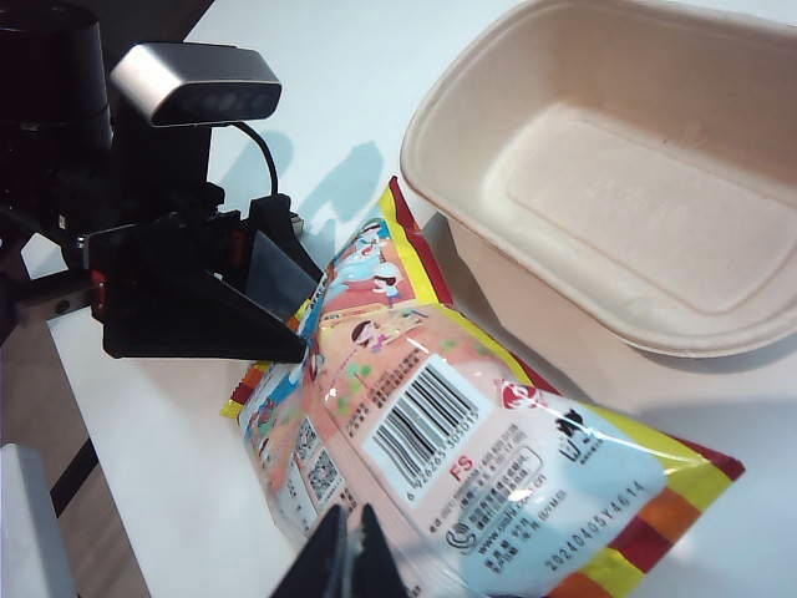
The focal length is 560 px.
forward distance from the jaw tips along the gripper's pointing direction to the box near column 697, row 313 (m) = 0.108
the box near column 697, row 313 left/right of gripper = right
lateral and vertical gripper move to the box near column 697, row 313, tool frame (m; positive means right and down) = 0.109, 0.028
